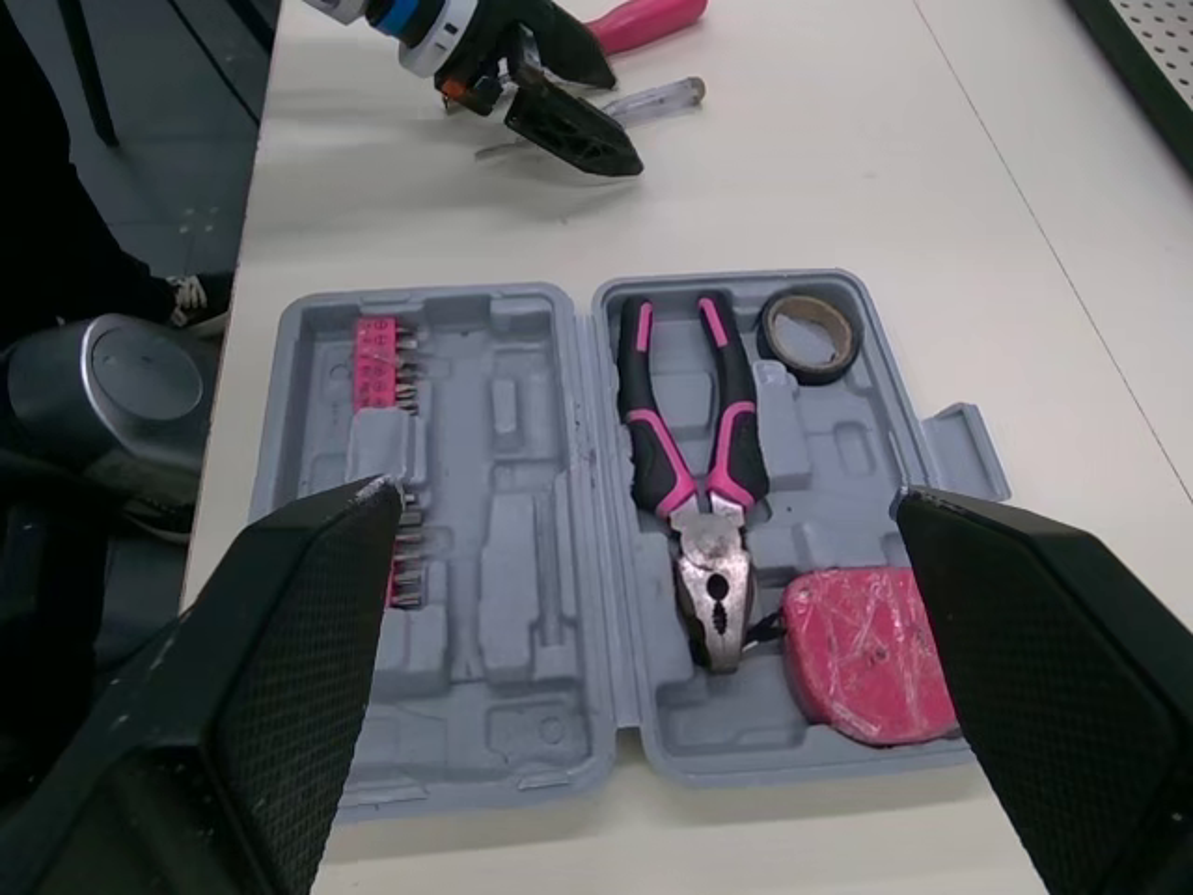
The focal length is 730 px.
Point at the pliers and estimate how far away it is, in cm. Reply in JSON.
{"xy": [714, 578], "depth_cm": 25.3}
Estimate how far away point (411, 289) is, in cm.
29.5
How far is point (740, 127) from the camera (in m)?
0.397
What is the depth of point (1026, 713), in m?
0.073
